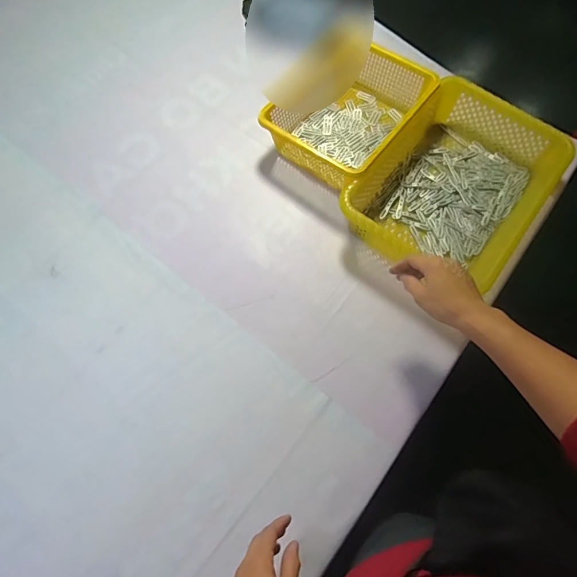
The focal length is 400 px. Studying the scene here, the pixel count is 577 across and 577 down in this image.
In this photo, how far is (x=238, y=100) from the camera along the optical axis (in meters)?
0.791

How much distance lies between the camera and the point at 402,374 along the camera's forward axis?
61.0cm

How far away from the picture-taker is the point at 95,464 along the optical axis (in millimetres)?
548

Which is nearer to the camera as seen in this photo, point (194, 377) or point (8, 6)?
point (194, 377)

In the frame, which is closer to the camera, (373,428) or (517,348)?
(517,348)

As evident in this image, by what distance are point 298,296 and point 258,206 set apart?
7.17 inches

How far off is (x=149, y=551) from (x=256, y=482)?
15.8 centimetres

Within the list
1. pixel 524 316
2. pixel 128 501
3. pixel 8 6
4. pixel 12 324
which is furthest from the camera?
pixel 524 316

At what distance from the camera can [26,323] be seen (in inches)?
24.36

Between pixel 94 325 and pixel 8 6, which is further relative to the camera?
pixel 8 6

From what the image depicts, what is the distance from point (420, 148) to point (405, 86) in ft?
0.387

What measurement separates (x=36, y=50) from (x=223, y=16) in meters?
0.399

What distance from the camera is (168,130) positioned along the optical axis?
2.516 feet

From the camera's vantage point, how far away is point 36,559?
51.2cm

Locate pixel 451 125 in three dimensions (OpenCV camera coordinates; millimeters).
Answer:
(315, -315, 772)

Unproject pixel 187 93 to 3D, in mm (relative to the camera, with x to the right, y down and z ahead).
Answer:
(-203, -390, 800)

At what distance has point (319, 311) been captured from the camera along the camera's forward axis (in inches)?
25.48

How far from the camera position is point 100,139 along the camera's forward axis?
2.472ft

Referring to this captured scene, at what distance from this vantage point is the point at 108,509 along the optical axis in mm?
531

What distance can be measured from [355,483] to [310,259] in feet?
1.135

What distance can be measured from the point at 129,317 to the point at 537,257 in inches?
44.37

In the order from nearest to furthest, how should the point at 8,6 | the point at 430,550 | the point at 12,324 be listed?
1. the point at 430,550
2. the point at 12,324
3. the point at 8,6

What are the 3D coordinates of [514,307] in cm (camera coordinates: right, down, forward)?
(74.6, 6.2, 132.0)
